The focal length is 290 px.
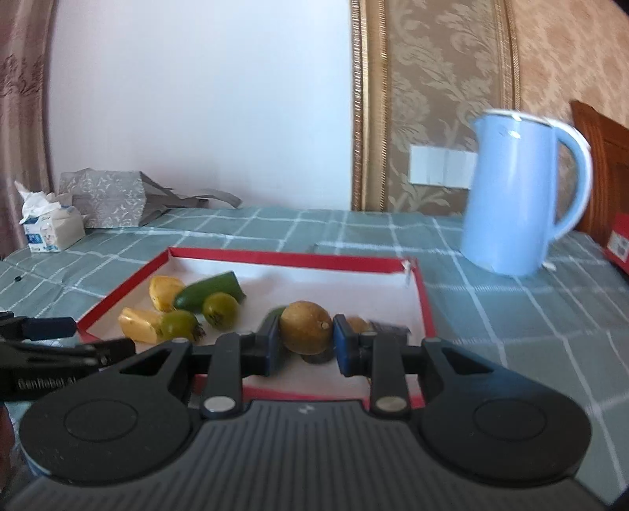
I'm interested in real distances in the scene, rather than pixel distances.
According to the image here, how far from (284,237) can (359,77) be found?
388 mm

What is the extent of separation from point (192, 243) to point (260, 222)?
141 millimetres

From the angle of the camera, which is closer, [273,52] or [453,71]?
[453,71]

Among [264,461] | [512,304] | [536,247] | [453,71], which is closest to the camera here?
[264,461]

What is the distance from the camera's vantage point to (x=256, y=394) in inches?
6.58

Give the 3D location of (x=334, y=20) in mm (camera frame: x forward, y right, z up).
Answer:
(582, 76, 588)

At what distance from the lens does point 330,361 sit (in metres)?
0.233

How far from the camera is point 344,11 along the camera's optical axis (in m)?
0.565

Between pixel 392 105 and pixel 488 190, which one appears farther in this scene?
pixel 392 105

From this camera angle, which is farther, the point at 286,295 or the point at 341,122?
the point at 341,122

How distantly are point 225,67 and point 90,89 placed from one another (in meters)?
0.577

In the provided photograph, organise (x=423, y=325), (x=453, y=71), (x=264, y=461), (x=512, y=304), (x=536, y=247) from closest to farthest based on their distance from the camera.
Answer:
(x=264, y=461)
(x=423, y=325)
(x=512, y=304)
(x=536, y=247)
(x=453, y=71)

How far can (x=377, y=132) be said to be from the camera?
59.6 cm

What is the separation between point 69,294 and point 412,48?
0.795 meters

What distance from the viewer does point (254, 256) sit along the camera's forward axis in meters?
0.355

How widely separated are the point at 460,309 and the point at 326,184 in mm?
540

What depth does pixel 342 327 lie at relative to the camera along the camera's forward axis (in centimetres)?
11.6

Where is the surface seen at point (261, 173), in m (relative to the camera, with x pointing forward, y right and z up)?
(0.780, -0.119, 0.205)

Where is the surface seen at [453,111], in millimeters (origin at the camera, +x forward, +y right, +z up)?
(552, 337, 314)

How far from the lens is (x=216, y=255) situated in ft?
1.193

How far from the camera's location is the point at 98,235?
516 millimetres

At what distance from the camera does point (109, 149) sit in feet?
2.687

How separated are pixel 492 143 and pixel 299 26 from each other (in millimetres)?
576
